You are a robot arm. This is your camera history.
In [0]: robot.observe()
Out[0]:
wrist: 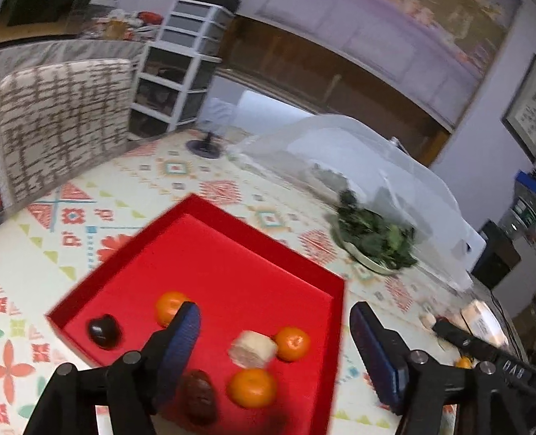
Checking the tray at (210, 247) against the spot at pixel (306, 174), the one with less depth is the tray at (210, 247).
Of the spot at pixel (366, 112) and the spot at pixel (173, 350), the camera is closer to the spot at pixel (173, 350).
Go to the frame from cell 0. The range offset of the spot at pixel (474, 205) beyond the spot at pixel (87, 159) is 85 cm.
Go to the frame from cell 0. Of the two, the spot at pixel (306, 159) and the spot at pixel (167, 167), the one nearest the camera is the spot at pixel (167, 167).
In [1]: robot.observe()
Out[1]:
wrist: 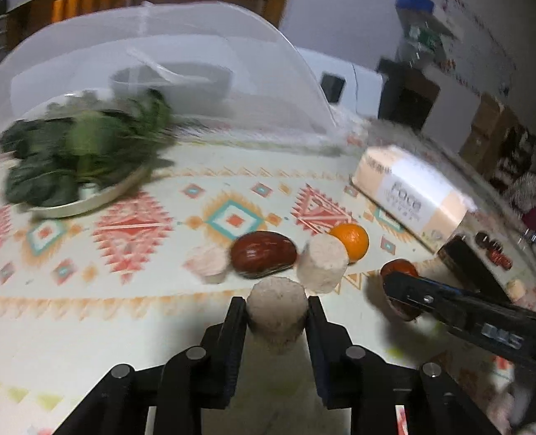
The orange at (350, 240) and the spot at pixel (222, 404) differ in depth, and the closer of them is the spot at pixel (222, 404).
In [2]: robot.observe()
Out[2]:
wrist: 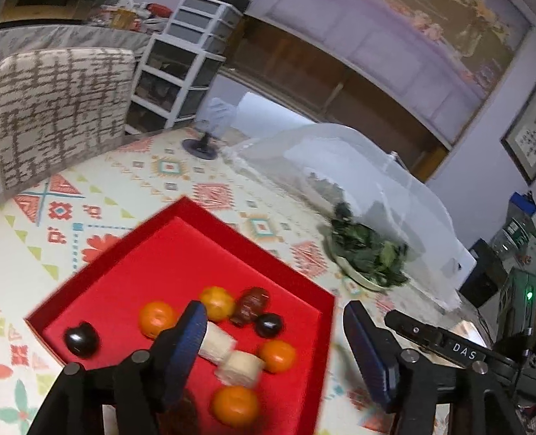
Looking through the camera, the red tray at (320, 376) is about 20 cm away.
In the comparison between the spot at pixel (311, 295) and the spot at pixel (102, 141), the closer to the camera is the spot at pixel (311, 295).
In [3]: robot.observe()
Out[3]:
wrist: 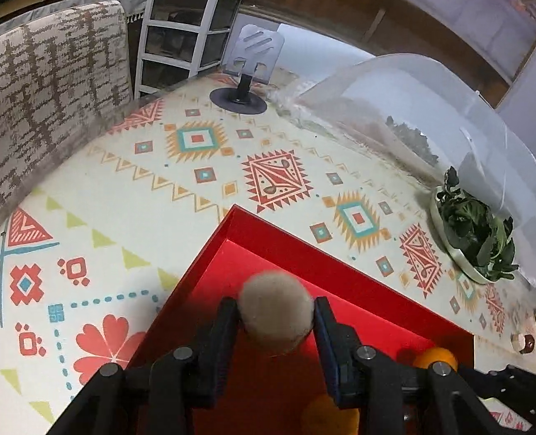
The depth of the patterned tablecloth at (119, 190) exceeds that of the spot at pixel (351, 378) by 11 cm.
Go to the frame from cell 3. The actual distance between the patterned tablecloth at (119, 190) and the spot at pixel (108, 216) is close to 3 cm.
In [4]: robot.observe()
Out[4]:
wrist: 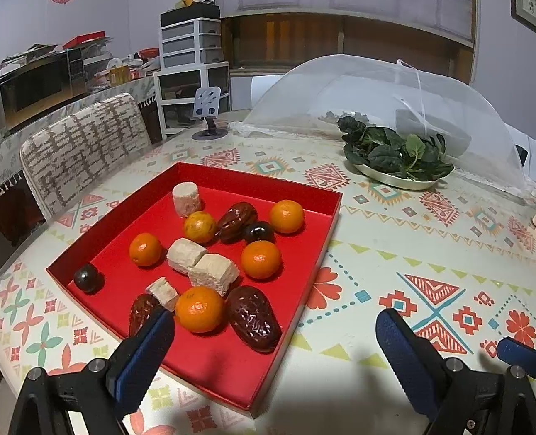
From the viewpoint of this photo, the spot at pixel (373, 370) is 15 cm away.
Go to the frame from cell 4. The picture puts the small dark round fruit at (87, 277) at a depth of 19 cm.
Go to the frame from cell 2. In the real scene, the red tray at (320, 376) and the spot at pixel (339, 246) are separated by 25 cm, point to point.
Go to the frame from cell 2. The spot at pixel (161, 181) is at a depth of 36 cm.
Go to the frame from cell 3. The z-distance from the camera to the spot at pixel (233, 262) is 17 cm.
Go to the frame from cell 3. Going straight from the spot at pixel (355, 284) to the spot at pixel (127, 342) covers 15 cm.
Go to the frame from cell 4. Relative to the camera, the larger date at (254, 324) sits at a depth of 16 cm.
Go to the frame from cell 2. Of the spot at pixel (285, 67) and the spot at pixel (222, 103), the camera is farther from the spot at pixel (285, 67).
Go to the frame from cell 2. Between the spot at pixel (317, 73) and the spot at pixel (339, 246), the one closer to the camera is the spot at pixel (339, 246).
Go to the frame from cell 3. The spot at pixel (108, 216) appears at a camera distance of 16 cm.
